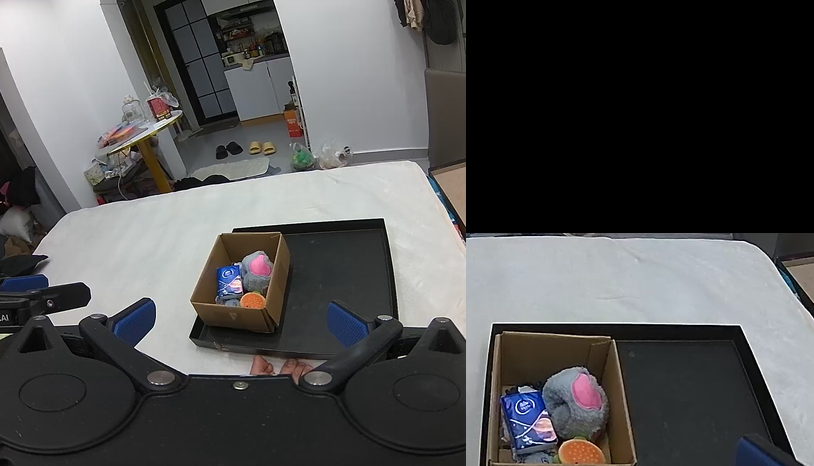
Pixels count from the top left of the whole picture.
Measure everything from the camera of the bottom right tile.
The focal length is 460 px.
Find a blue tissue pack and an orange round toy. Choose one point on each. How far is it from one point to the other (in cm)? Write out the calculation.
Blue tissue pack: pixel (527, 420), depth ≈ 48.2 cm
Orange round toy: pixel (580, 451), depth ≈ 47.1 cm
Gap in the image plane ≈ 6.4 cm
Depth gap = 48.2 − 47.1 = 1.1 cm
Total distance = √(gap in the image plane² + depth gap²) = √(6.4² + 1.1²) = 6.5 cm
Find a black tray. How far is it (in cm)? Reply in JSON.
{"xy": [689, 400], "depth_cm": 59.7}
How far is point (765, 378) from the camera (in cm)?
64.2
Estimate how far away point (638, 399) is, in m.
0.593
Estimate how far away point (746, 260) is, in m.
0.901
